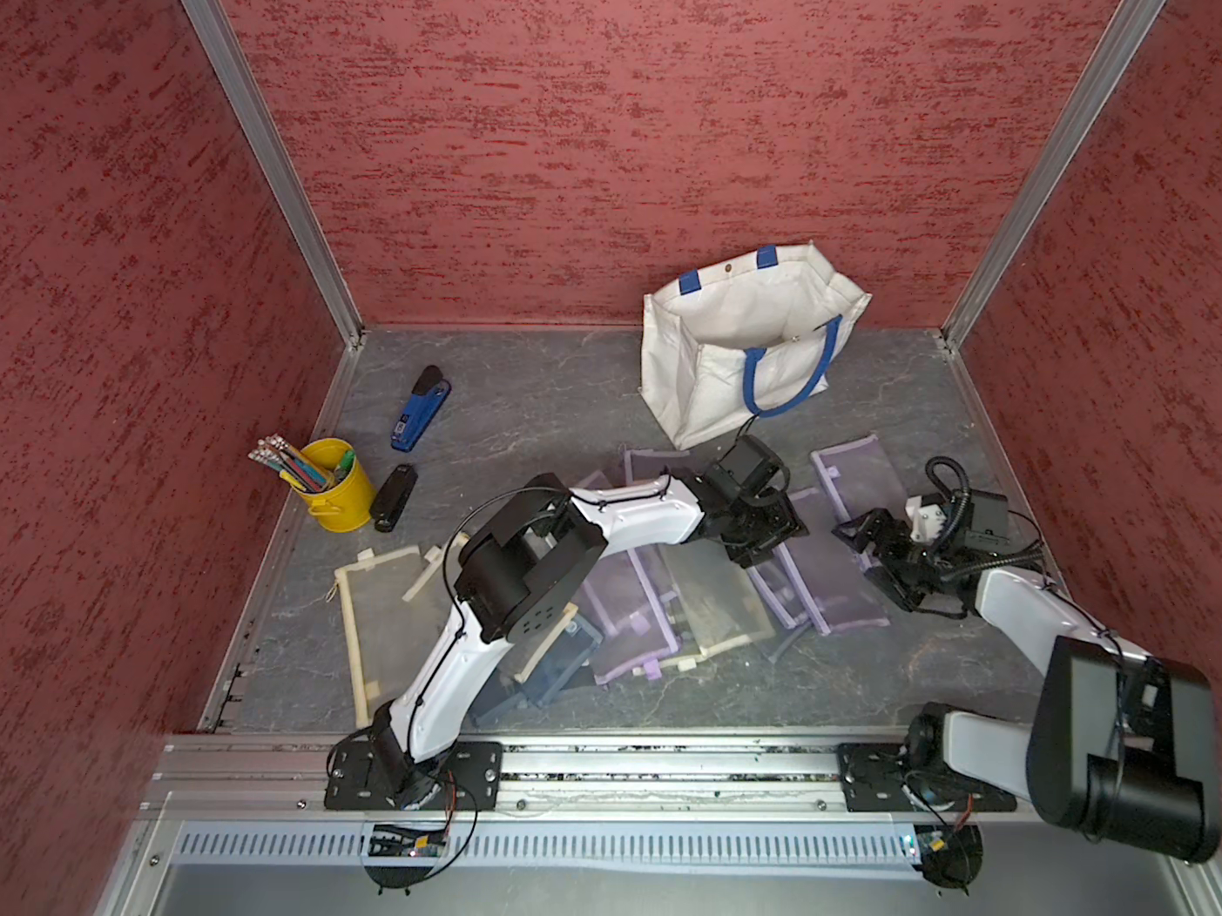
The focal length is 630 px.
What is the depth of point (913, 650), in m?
0.855
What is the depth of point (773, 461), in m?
0.768
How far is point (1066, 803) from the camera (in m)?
0.431
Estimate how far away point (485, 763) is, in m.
0.762
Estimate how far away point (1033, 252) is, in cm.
104.6
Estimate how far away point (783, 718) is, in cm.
80.1
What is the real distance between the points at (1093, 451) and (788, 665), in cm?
53.8
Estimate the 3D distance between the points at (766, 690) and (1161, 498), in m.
0.556
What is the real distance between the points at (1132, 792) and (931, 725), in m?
0.276
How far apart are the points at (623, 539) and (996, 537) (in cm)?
43.6
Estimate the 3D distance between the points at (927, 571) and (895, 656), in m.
0.166
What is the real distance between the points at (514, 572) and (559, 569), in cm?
4.5
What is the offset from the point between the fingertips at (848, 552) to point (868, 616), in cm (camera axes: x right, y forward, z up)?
2.0, -2.2, -8.4
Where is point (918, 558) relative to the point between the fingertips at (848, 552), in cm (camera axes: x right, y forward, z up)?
4.2, -12.6, 2.5
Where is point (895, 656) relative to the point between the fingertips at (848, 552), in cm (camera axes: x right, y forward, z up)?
4.4, -5.6, -12.7
